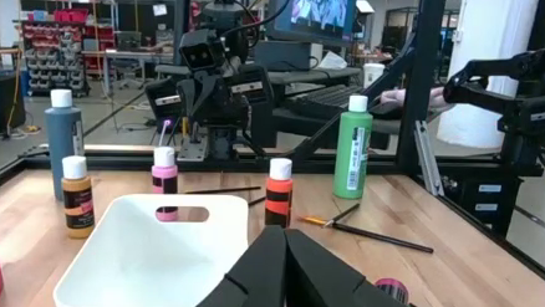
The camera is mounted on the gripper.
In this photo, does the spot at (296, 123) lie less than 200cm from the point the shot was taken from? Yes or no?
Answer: Yes
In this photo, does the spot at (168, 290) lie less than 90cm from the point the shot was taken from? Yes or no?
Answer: Yes
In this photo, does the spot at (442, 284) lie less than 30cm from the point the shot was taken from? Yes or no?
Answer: No
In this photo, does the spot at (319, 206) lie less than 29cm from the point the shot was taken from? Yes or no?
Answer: No
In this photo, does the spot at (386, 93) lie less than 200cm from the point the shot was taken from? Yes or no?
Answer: Yes
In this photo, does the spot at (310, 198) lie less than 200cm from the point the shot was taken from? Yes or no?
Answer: Yes
